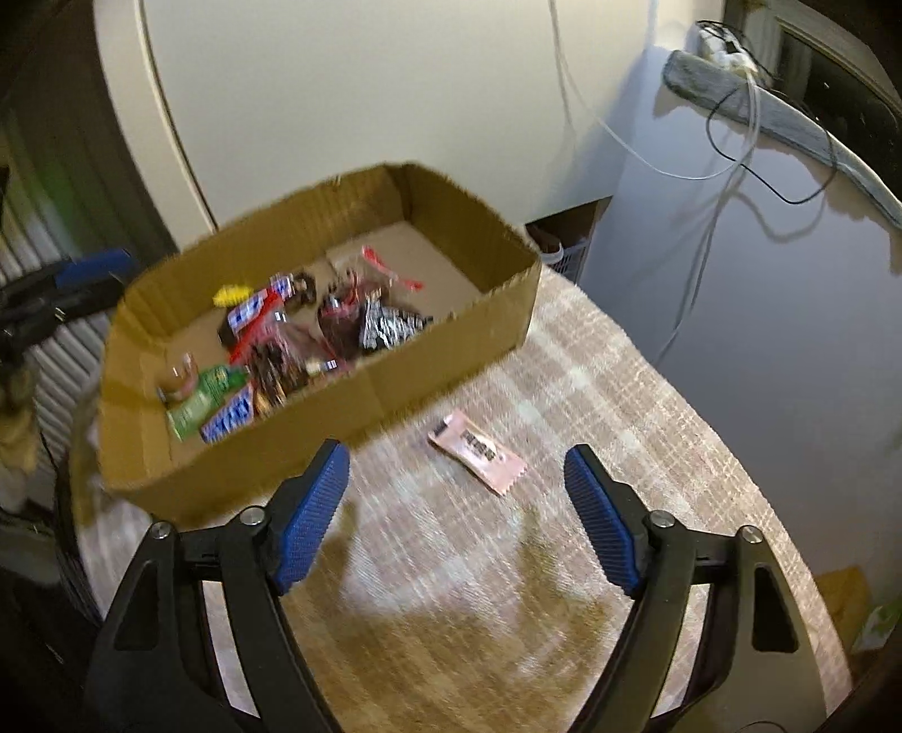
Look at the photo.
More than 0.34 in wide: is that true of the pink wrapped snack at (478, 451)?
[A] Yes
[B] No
A
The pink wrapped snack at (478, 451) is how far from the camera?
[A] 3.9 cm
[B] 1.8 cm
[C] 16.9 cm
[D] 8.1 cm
C
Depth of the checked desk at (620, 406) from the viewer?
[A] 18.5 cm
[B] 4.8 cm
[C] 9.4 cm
A
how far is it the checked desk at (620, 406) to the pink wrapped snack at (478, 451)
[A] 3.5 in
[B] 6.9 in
A
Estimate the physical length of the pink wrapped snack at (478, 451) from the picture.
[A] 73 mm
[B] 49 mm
B
